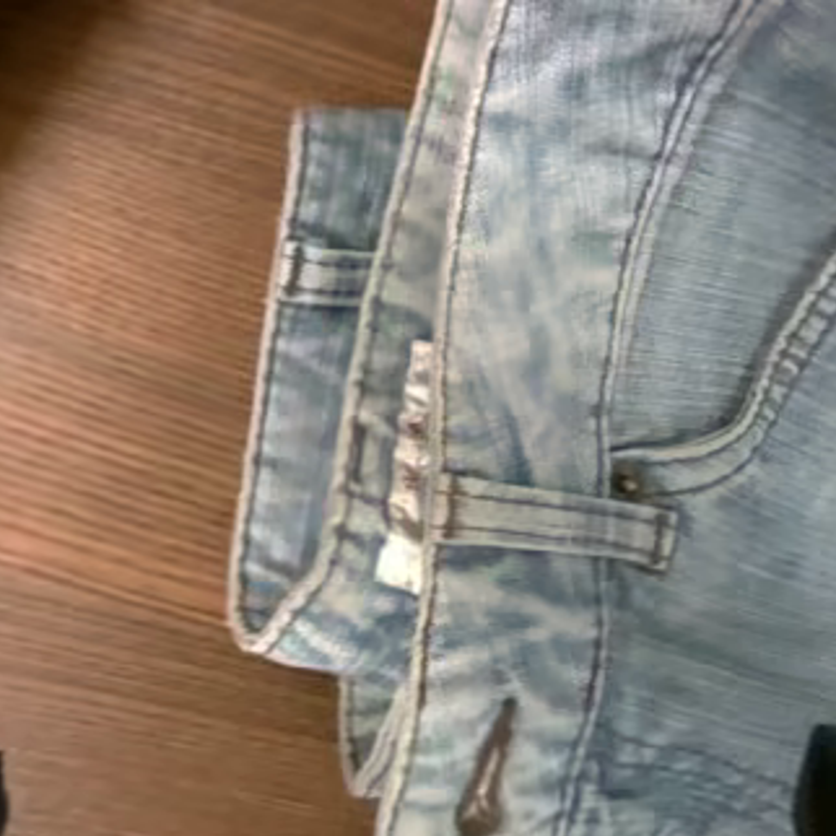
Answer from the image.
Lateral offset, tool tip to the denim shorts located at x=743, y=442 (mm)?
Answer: Just about 76 millimetres to the right.
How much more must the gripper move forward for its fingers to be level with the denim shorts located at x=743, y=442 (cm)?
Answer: Estimated 10.2 centimetres.
